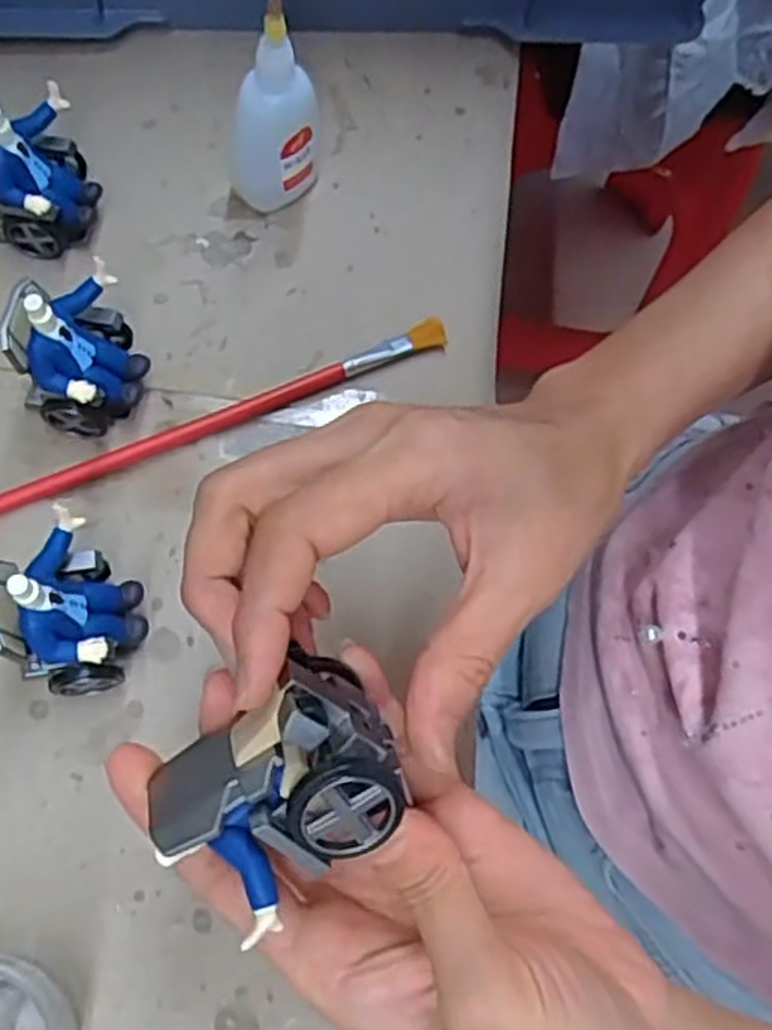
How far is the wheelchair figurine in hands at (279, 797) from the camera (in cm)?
22.2
